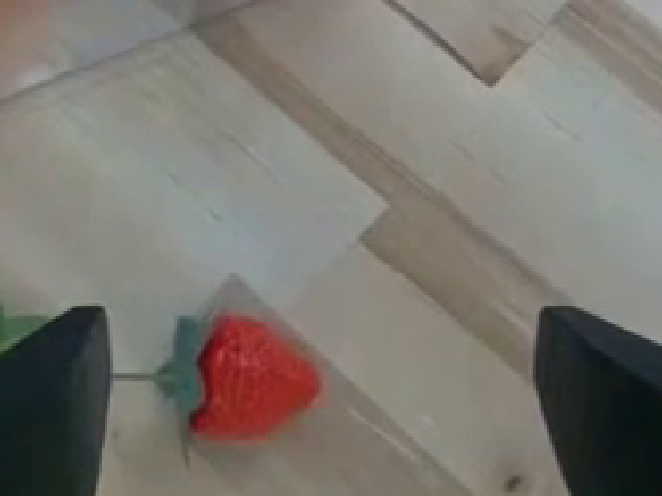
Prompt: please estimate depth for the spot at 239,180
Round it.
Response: Roughly 25 cm

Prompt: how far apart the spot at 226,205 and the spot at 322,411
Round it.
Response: Roughly 6 cm

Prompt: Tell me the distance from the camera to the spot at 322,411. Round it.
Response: Roughly 24 cm

